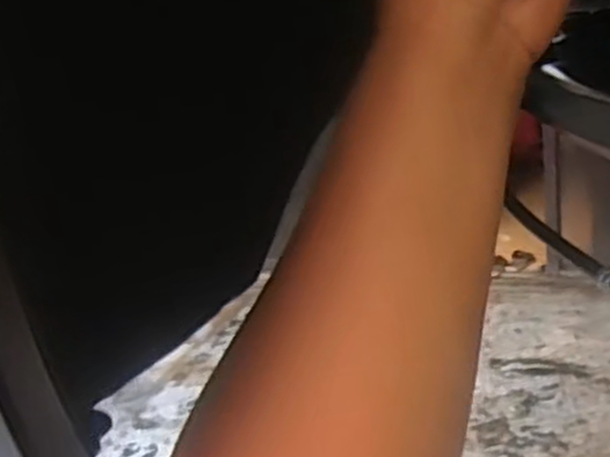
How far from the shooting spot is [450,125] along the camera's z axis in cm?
27.4

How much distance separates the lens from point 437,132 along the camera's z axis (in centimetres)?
27.2

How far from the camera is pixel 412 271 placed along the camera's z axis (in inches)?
10.87

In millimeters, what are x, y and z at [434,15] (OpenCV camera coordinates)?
(44, -72, 262)

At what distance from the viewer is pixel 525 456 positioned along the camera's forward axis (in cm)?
265.7

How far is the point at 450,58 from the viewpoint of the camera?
267 millimetres

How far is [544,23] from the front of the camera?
0.284 m

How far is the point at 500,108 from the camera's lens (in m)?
0.285

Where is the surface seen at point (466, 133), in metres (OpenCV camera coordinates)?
(0.059, -0.034, 0.278)

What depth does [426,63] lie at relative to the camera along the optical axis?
10.45 inches

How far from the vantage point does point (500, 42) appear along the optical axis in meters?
0.275
